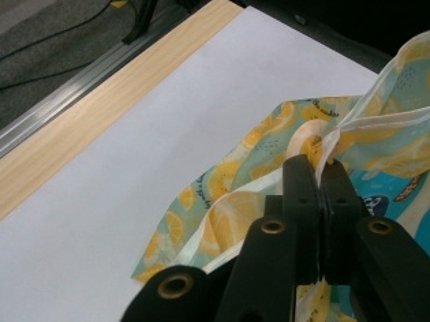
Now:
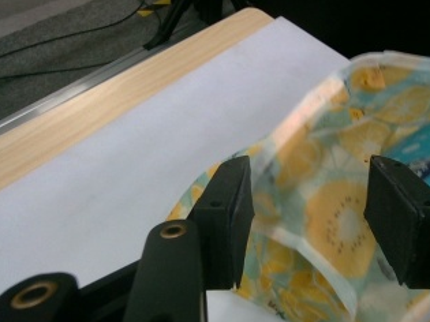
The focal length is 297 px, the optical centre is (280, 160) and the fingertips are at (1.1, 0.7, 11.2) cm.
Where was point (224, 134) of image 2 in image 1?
[200, 147]
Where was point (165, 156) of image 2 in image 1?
[143, 179]
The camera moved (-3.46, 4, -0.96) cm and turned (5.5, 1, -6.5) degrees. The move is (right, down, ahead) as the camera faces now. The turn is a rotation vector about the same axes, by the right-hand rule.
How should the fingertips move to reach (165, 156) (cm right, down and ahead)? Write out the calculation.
Match in image 1: (143, 179)
Lens distortion: small
Without the rotation = (143, 179) rotated by (-5.5, -1, 6.5) degrees = (133, 192)
Disparity in y = 192 - 156 = 36 px
Pixels from centre = 192 - 160 = 32 px
Depth = (focal length · move down - pixels from centre · move ahead) / disparity = (297 · 4 - 32 · (-0.96)) / 36 = (1188 - (-30.72)) / 36 = 1218.72 / 36 = 33.9 cm
Right of the camera = (x - centre x) · depth / focal length = (165 - 280) · 33.9 / 297 = -13.1 cm
Down from the camera = (y - centre y) · depth / focal length = (156 - 160) · 33.9 / 297 = -0.5 cm
Offset = (right, down, depth) - fingertips = (-13.1, -0.5, 33.9) - (1.1, 0.7, 11.2) = (-14.2, -1.2, 22.7) cm
Would closing now pinch that exact spot? no
